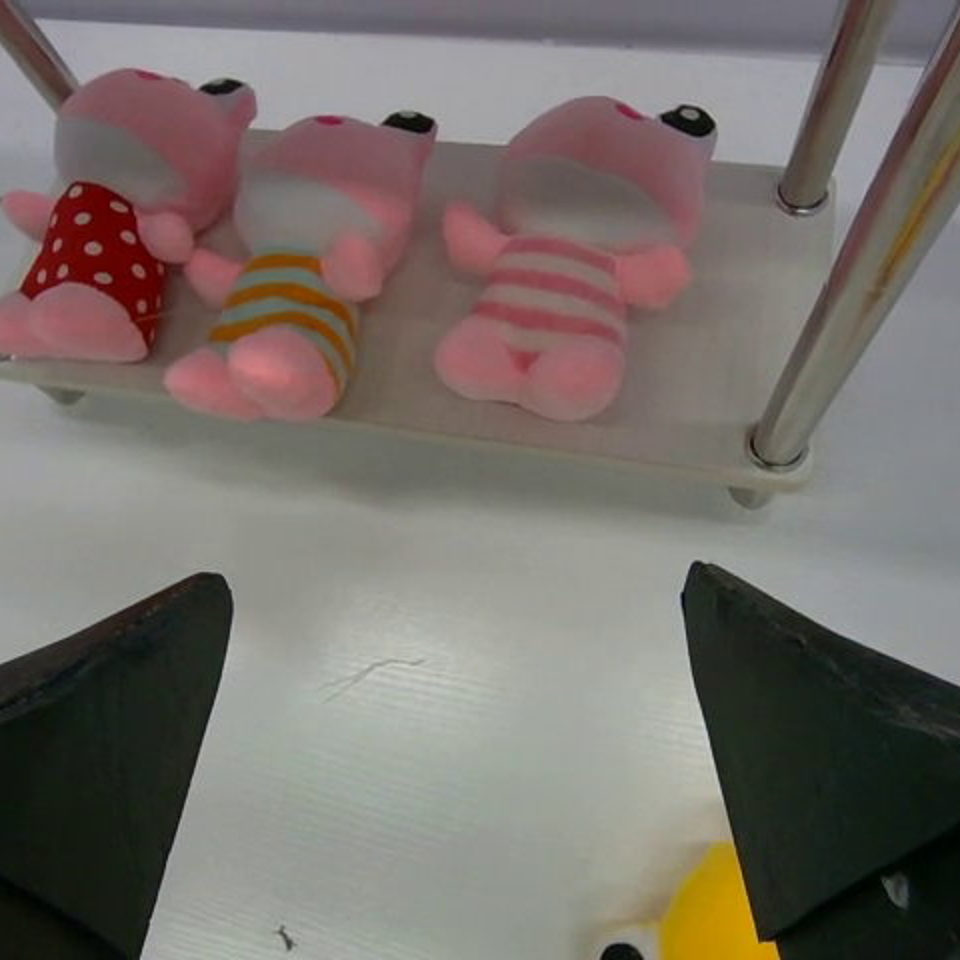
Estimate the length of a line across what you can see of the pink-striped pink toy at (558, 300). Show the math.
Real size ≈ 15.6 cm
Opposite edges: (539, 412), (594, 97)
Apparent size = √((594 - 539)² + (412 - 97)²) = 320 px
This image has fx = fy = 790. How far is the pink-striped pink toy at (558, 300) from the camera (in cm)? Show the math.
Distance = focal length × real size / apparent size = 790 × 15.6 / 320 = 38.5 cm
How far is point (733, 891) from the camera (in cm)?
33.4
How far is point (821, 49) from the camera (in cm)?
57.3
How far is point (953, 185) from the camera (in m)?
0.208
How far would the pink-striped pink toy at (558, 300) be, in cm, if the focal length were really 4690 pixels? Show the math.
Distance = focal length × real size / apparent size = 4690 × 15.6 / 320 = 228.6 cm
